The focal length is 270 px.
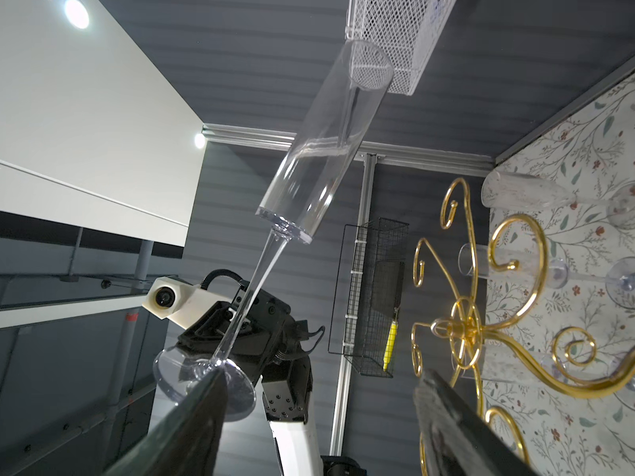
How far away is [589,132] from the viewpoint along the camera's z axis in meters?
0.481

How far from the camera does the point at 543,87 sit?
532 millimetres

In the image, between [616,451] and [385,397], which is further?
[385,397]

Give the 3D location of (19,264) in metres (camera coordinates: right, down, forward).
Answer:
(-2.003, 0.166, 1.830)

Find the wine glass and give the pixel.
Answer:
(326,140)

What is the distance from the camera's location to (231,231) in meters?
0.874

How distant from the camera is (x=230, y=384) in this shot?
179 millimetres

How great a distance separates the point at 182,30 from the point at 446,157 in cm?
76.5

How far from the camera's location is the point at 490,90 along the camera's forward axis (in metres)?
0.560

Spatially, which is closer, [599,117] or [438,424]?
[438,424]

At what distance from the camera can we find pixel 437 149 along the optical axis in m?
0.828

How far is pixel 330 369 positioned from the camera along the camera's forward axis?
31.50 inches

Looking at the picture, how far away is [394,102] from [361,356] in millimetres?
652

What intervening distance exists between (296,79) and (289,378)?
0.587 metres

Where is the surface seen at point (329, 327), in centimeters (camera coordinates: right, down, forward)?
(3.5, 25.5, 81.7)

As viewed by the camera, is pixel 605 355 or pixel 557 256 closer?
pixel 605 355

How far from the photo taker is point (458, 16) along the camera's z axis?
1.375ft

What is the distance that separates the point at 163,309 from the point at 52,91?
1676 millimetres
